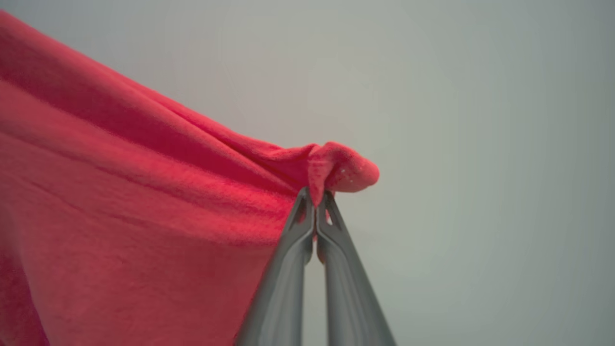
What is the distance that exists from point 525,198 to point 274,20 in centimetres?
26.2

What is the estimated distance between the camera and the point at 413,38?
0.644 feet

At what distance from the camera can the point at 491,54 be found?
8.15 inches

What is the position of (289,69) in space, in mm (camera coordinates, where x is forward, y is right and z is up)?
(197, -15, 85)

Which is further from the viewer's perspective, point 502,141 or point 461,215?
point 461,215

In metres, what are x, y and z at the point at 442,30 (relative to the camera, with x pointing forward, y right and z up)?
(0.203, 0.120, 0.124)

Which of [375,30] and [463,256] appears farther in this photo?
[463,256]

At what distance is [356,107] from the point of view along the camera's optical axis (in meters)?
0.198

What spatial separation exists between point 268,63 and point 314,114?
5.8 centimetres

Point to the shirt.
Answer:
(144, 192)

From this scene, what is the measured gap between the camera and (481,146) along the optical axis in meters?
0.193

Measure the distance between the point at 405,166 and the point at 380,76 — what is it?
3.16 inches

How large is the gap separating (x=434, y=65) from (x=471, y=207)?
0.128 metres

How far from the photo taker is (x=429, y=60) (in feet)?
0.626

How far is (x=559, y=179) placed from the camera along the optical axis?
0.625ft

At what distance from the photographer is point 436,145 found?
19.8 centimetres

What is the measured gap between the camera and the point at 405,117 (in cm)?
19.5

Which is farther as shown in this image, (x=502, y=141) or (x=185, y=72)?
(x=185, y=72)
